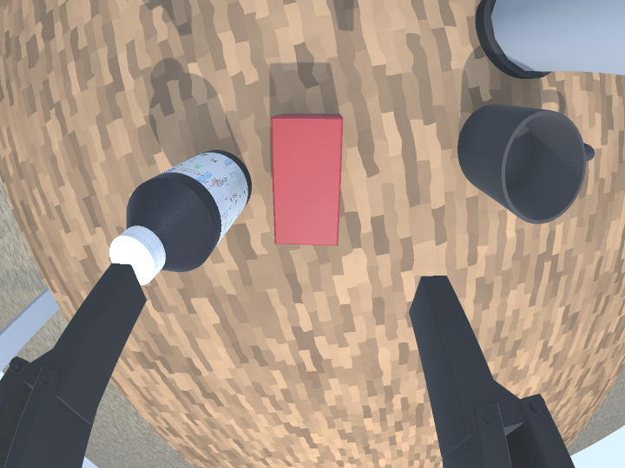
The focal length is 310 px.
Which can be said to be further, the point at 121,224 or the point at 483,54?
the point at 121,224

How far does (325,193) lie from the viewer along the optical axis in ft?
0.693

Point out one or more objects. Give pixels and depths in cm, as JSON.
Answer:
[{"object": "bottle", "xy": [182, 214], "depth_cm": 16.6}, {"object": "block", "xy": [306, 178], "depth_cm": 20.7}, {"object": "mug", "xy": [530, 161], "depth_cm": 24.2}]

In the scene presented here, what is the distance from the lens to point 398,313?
0.328 metres

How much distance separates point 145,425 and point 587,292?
295.5 centimetres

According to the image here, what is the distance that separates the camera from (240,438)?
18.56 inches

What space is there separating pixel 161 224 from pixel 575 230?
1.359 feet

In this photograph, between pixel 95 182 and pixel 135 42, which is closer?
pixel 135 42

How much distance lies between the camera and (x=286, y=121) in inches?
7.55

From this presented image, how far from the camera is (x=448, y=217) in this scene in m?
0.278

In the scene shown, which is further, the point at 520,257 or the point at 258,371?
the point at 258,371

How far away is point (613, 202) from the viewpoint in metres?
0.254

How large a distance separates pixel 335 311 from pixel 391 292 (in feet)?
0.213

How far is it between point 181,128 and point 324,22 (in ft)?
0.514

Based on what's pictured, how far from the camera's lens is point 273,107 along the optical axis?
0.245 meters

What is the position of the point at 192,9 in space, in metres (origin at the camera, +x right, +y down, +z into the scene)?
(-0.106, -0.199, 0.208)

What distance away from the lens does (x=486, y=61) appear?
214 mm

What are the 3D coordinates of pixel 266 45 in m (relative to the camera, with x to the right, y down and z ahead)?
(-0.038, -0.158, 0.223)
